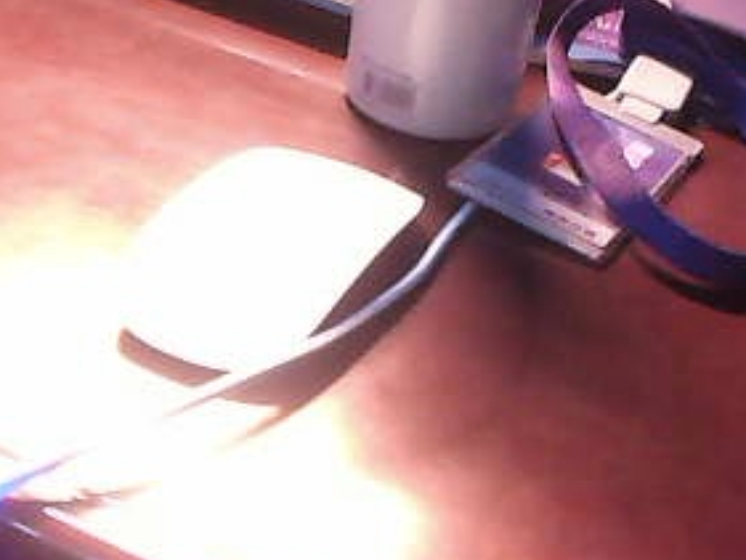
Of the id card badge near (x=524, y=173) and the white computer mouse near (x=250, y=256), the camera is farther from the id card badge.
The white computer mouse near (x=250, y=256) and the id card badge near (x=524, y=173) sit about 12 cm from each other.
